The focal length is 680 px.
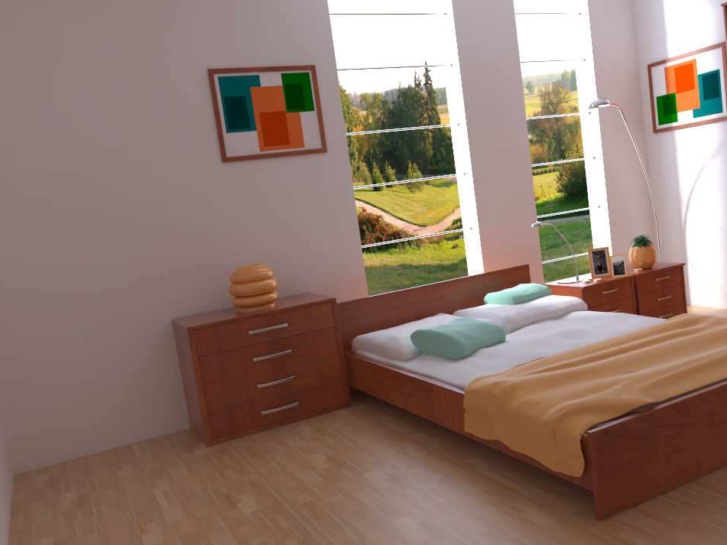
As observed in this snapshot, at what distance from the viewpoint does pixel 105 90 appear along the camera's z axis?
355 centimetres

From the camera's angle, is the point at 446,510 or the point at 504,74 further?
the point at 504,74

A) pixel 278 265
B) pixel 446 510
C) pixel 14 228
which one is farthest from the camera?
pixel 278 265

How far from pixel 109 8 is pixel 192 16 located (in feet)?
1.39

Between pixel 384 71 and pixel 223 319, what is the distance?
152 inches

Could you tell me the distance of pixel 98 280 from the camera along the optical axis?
11.7 feet

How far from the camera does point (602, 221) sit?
5.18m

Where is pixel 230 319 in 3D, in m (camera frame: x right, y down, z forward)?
(-0.68, 0.24, 3.46)

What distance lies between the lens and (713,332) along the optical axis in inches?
116

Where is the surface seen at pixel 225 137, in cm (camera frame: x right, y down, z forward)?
(-77, -76, 383)

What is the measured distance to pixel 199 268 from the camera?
3.79m

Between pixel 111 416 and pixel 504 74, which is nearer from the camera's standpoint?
pixel 111 416

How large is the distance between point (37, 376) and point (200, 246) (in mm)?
1060

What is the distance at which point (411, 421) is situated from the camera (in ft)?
11.1

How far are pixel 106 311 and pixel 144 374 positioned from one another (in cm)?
40

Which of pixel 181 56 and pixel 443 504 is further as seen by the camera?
pixel 181 56

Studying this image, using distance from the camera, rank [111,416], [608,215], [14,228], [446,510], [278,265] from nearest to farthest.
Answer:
[446,510] < [14,228] < [111,416] < [278,265] < [608,215]

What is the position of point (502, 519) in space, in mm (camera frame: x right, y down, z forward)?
(467, 829, 2267)

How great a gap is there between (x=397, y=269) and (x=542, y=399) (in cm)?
428

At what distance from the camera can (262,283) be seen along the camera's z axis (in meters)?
3.60

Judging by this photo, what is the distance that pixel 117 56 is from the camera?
11.7 feet

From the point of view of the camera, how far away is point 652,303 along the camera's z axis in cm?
438

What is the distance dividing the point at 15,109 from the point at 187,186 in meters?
0.90
